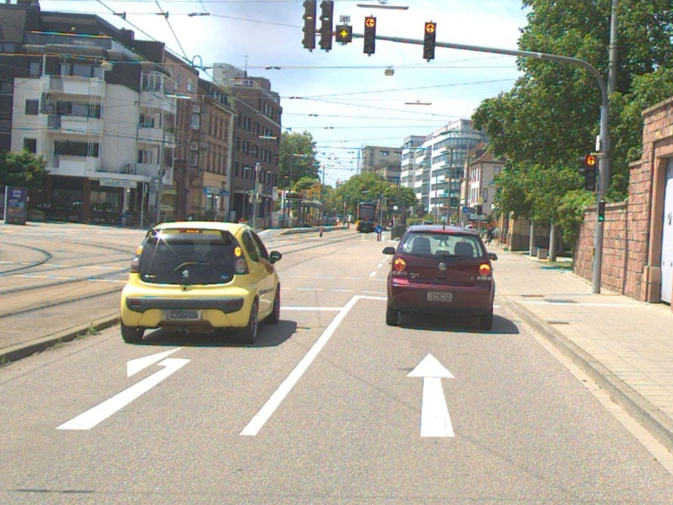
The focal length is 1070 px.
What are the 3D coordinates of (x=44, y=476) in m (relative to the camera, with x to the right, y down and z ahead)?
(-1.75, 1.28, 6.75)

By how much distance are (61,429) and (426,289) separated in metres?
7.81

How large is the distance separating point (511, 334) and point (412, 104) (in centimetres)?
5435

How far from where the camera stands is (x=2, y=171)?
254 feet

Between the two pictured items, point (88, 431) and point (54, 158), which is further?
point (54, 158)

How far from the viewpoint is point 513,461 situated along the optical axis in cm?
711

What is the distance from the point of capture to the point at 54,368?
11276 millimetres

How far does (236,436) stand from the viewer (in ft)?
25.6

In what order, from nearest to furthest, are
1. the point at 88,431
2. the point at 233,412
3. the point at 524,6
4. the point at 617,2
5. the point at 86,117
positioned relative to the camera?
the point at 88,431, the point at 233,412, the point at 617,2, the point at 524,6, the point at 86,117

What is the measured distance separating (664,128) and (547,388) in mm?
12177

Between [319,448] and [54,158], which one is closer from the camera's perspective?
[319,448]

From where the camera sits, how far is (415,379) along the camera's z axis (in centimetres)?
1060

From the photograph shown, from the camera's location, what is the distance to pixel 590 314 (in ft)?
57.7

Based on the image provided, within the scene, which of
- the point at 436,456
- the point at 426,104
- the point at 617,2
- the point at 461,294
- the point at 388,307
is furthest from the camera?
the point at 426,104

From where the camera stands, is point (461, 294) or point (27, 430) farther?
point (461, 294)

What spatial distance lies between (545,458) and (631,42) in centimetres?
2856

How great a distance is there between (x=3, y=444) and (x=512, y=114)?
30.4 metres

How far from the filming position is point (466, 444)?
7.43 m

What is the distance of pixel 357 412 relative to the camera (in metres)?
8.94

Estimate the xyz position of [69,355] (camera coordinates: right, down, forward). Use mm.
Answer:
(-2904, 1072, 12199)

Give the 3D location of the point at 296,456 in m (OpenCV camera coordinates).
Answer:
(-0.26, 1.30, 7.27)

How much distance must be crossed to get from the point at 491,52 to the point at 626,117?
26.4ft

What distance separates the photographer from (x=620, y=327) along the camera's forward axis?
15.0 meters
